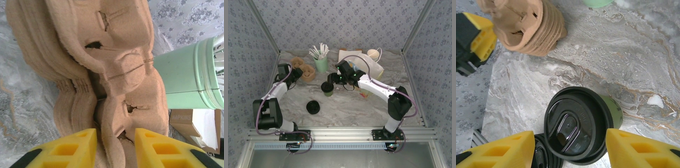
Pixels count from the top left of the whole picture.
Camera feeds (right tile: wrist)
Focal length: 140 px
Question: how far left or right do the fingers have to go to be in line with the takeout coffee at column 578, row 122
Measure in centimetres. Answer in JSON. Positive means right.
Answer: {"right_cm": 1.0}

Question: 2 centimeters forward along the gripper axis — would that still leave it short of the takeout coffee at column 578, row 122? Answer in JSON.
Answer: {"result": true}

